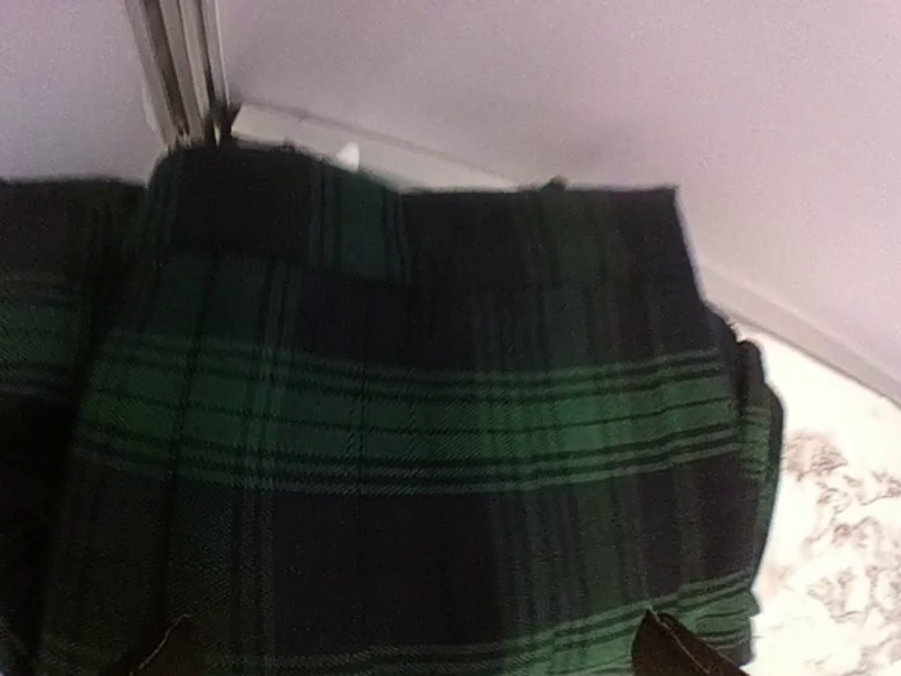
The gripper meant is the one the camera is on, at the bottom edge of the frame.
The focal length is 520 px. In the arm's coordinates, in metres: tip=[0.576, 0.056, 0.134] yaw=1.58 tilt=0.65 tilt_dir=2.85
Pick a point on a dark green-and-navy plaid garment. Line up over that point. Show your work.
Dark green-and-navy plaid garment: at (415, 439)
Spot straight below the gripper: (382, 603)
Error right in the picture ≈ 0.011 m
Error up in the picture ≈ 0.048 m
Picture right, in the arm's axes = (cos(yaw), sin(yaw)) = (cos(1.58), sin(1.58)) = (-0.009, 1.000)
Picture up, in the arm's axes = (-sin(yaw), cos(yaw)) = (-1.000, -0.009)
Move = error right · picture right + error up · picture up = 0.011 · (-0.009, 1.000) + 0.048 · (-1.000, -0.009) = (-0.048, 0.011) m
Goal = tip + move = (0.576, 0.056) + (-0.048, 0.011) = (0.528, 0.067) m
Length of the move = √((-0.048)² + 0.011²) = 0.049 m
Lined up to begin with (within 0.02 m)? 0.049 ≥ 0.02, so no
